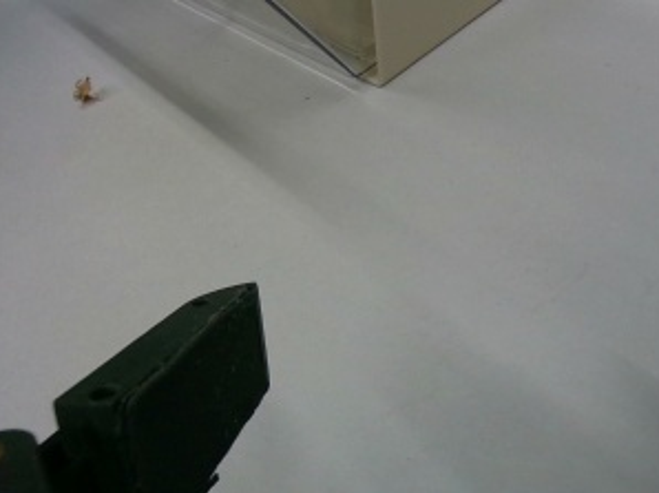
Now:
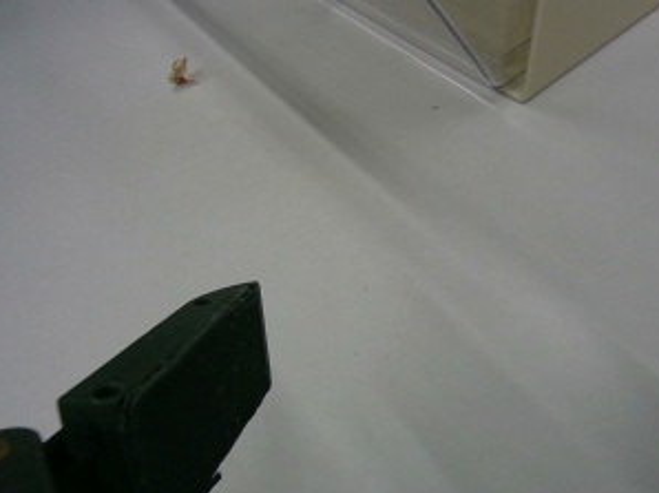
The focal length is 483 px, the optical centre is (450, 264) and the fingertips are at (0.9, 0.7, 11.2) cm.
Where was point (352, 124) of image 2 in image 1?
[238, 121]
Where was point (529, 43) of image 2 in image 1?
[374, 36]
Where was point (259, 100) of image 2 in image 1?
[157, 108]
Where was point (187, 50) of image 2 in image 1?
[89, 69]
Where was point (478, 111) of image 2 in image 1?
[343, 97]
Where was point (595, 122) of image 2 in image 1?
[441, 96]
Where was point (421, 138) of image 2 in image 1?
[294, 124]
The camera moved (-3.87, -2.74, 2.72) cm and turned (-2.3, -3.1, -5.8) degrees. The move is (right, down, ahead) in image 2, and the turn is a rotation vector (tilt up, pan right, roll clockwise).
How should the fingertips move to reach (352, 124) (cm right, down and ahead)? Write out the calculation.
In image 1: (238, 121)
Lens distortion: small
Without the rotation = (238, 121) rotated by (2.3, 3.1, 5.8) degrees = (282, 84)
Shift in x = 282 − 352 = -70 px
Pixels from centre = 282 − 450 = -168 px
Depth = (focal length × move right − pixels from centre × move ahead) / shift = (483 × (-3.87) − (-168) × 2.72) / (-70) = (-1869.21 − (-456.96)) / (-70) = -1412.25 / (-70) = 20.2 cm
Right of the camera = (x − centre x) × depth / focal length = (352 − 450) × 20.2 / 483 = -4.1 cm
Down from the camera = (y − centre y) × depth / focal length = (124 − 264) × 20.2 / 483 = -5.9 cm
Offset = (right, down, depth) − fingertips = (-4.1, -5.9, 20.2) − (0.9, 0.7, 11.2) = (-5.0, -6.6, 9.0) cm
If I closed now, would that point be between the fingertips? no
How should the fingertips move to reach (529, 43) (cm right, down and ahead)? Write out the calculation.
In image 1: (374, 36)
Lens distortion: small
Without the rotation = (374, 36) rotated by (2.3, 3.1, 5.8) degrees = (424, 8)
Shift in x = 424 − 529 = -105 px
Pixels from centre = 424 − 450 = -26 px
Depth = (focal length × move right − pixels from centre × move ahead) / shift = (483 × (-3.87) − (-26) × 2.72) / (-105) = (-1869.21 − (-70.72)) / (-105) = -1798.49 / (-105) = 17.1 cm
Right of the camera = (x − centre x) × depth / focal length = (529 − 450) × 17.1 / 483 = 2.8 cm
Down from the camera = (y − centre y) × depth / focal length = (43 − 264) × 17.1 / 483 = -7.8 cm
Offset = (right, down, depth) − fingertips = (2.8, -7.8, 17.1) − (0.9, 0.7, 11.2) = (1.9, -8.5, 5.9) cm
If I closed now, would that point be between the fingertips? no
